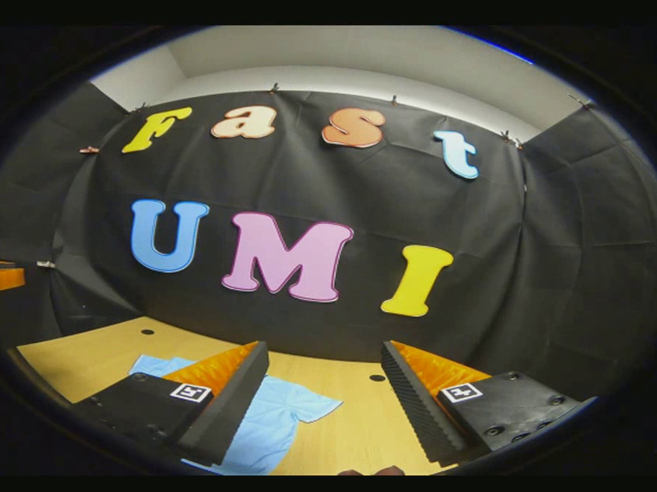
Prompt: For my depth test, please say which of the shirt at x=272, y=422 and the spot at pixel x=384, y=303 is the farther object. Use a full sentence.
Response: Between the shirt at x=272, y=422 and the spot at pixel x=384, y=303, the object deeper in the scene is the spot at pixel x=384, y=303.

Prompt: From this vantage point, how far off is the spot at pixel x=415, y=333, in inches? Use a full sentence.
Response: From the lens, the spot at pixel x=415, y=333 is about 28.7 in away.

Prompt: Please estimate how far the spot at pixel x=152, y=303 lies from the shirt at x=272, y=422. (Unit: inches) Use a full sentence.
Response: The segment joining the spot at pixel x=152, y=303 and the shirt at x=272, y=422 has a length of 27.5 in.

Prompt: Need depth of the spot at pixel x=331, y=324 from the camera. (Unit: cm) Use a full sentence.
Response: From the viewpoint of this photo, the spot at pixel x=331, y=324 is 71.9 cm away.

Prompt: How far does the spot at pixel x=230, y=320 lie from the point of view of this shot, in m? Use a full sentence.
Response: The spot at pixel x=230, y=320 sits 0.710 m from the camera.

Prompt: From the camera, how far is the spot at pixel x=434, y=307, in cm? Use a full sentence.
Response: From the viewpoint of this photo, the spot at pixel x=434, y=307 is 70.9 cm away.

